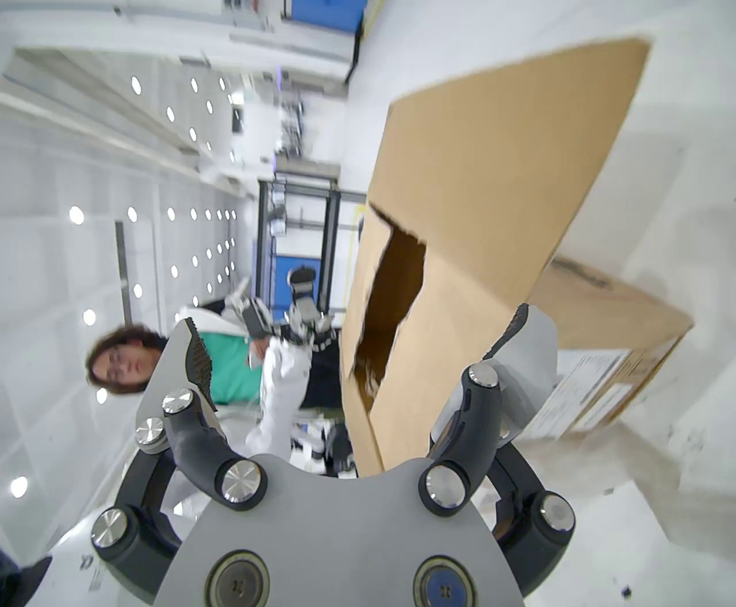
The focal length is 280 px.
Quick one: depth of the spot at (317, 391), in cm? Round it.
roughly 108 cm
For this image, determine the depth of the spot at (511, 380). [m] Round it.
roughly 0.08 m
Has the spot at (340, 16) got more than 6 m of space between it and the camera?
no
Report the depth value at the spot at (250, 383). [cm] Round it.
roughly 97 cm
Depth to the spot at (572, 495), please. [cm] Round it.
roughly 24 cm
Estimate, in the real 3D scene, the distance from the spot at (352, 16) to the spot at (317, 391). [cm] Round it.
roughly 414 cm
